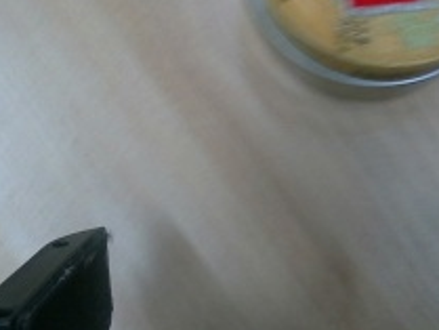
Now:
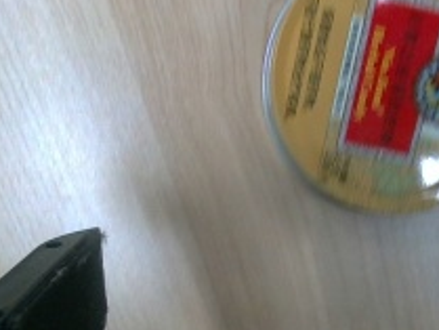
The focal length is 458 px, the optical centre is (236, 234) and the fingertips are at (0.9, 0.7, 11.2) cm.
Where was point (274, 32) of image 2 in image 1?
out of view
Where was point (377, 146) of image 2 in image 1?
[389, 3]
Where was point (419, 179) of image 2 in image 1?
out of view
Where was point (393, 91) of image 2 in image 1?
out of view
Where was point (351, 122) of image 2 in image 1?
out of view
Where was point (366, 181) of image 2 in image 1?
[391, 37]
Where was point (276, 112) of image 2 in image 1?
out of view
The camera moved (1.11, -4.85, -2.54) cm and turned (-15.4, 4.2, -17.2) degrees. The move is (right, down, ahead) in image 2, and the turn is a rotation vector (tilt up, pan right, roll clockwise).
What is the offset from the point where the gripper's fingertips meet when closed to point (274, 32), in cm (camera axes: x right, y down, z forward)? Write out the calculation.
Match in image 1: out of view, so can't triangulate
Depth by eye ≈ 11.9 cm
Right of the camera = (x - centre x) × depth / focal length = (274 - 236) × 11.9 / 458 = 1.0 cm
Down from the camera = (y - centre y) × depth / focal length = (32 - 234) × 11.9 / 458 = -5.2 cm
Offset = (right, down, depth) - fingertips = (1.0, -5.2, 11.9) - (0.9, 0.7, 11.2) = (0.1, -5.9, 0.7) cm
Would closing now pinch that exact spot? no
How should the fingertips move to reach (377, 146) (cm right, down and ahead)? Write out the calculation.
Match in image 1: (389, 3)
Lens distortion: small
With the camera's turn undone = (389, 3) rotated by (15.4, -4.2, 17.2) degrees = (466, -103)
Disparity in y = -103 - 146 = -249 px
Pixels from centre = -103 - 234 = -337 px
Depth = (focal length × move down - pixels from centre × move ahead) / disparity = (458 × (-4.85) - (-337) × (-2.54)) / (-249) = (-2221.3 - 855.98) / (-249) = -3077.28 / (-249) = 12.4 cm
Right of the camera = (x - centre x) × depth / focal length = (377 - 236) × 12.4 / 458 = 3.8 cm
Down from the camera = (y - centre y) × depth / focal length = (146 - 234) × 12.4 / 458 = -2.4 cm
Offset = (right, down, depth) - fingertips = (3.8, -2.4, 12.4) - (0.9, 0.7, 11.2) = (2.9, -3.1, 1.2) cm
Would closing now pinch that exact spot? no
